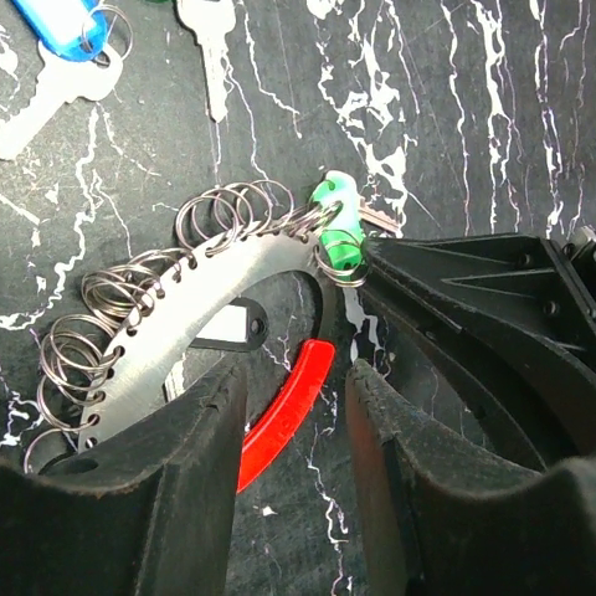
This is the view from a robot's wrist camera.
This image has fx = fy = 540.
**Question:** If a robot mixed up left and right and fetched what it thought was the right one of the blue-tagged key located at x=68, y=42 and the red strip located at x=270, y=435 in this image, which would it bring, the blue-tagged key located at x=68, y=42 or the red strip located at x=270, y=435?
**Answer:** the blue-tagged key

**Question:** After a 180-degree roll of the camera about its lens axis, is the red strip located at x=270, y=435 pictured to the right or left of the blue-tagged key located at x=68, y=42?
**Answer:** left

**Question:** In standard image coordinates, where y grows downward, which of the blue-tagged key located at x=68, y=42 or the red strip located at x=270, y=435 has the larger y value?
**Answer:** the red strip

**Question:** Which of the red strip located at x=270, y=435 or the blue-tagged key located at x=68, y=42 leaves more empty space between itself and the top of the image?
**Answer:** the red strip

